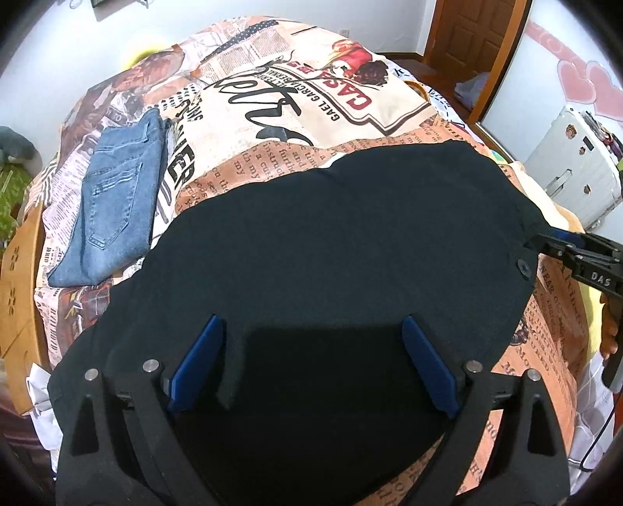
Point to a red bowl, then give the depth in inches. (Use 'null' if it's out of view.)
null
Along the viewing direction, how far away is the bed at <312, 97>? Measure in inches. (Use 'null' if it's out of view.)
10.3 inches
